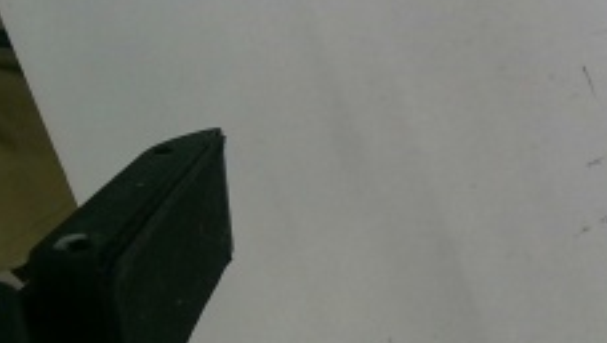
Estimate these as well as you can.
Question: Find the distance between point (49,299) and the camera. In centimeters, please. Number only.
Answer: 7.1

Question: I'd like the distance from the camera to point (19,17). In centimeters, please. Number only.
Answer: 27.8

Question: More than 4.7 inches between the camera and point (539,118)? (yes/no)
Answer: yes

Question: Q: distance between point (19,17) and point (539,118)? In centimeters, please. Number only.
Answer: 24.0

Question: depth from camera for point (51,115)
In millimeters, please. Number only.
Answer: 277

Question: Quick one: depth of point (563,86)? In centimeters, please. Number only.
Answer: 25.6

